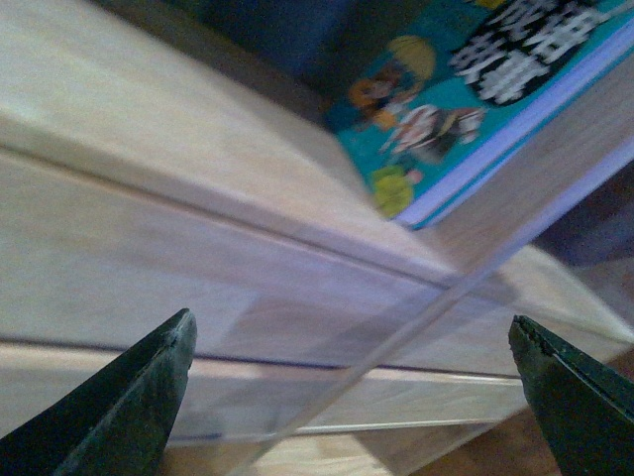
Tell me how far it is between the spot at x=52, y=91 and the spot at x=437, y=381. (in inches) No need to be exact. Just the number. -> 20
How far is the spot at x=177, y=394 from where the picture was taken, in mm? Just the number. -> 91
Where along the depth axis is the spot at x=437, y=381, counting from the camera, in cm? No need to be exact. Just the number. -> 51
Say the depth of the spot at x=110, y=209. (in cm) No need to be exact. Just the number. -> 19
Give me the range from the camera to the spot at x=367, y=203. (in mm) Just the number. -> 321
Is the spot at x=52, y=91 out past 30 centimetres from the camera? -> no
